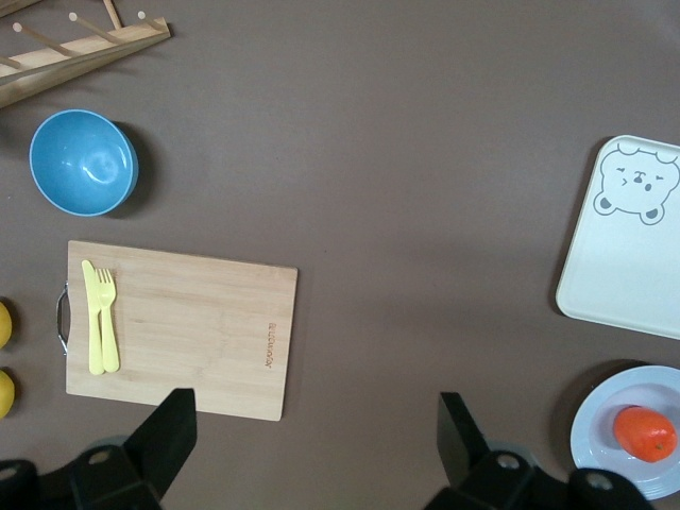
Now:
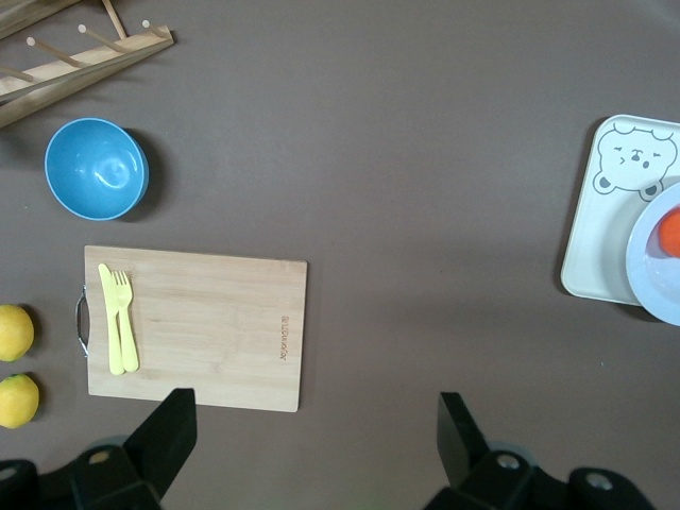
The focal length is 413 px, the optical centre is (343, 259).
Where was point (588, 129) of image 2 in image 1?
[591, 147]
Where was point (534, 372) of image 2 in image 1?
[524, 391]
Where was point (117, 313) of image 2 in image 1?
[99, 312]
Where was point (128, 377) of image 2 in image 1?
[107, 378]
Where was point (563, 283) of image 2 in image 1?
[558, 303]
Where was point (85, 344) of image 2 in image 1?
[65, 342]
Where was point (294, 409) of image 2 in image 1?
[278, 418]
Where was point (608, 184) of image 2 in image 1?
[608, 205]
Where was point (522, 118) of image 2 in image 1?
[525, 133]
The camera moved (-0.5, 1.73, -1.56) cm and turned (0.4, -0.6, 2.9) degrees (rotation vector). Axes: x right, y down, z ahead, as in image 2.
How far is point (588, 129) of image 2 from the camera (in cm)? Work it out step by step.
Match in image 1: (591, 147)
Lens distortion: small
Corrected for the turn = (591, 147) rotated by (-0.4, 0.6, -2.9) degrees = (590, 137)
Shift in y = 137 - 129 = 8 px, too small to triangulate
Estimated depth: about 58.5 cm
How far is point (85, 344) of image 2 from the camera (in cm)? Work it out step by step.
Match in image 1: (65, 342)
Lens distortion: small
Corrected for the turn = (65, 342) rotated by (-0.4, 0.6, -2.9) degrees = (75, 358)
Shift in y = 358 - 344 = 14 px
Pixels from centre = 358 - 259 = 99 px
Depth = (focal length * move down - pixels from centre * move ahead) / shift = (413 * 1.73 - 99 * (-1.56)) / 14 = (714.49 - (-154.44)) / 14 = 868.93 / 14 = 62.1 cm
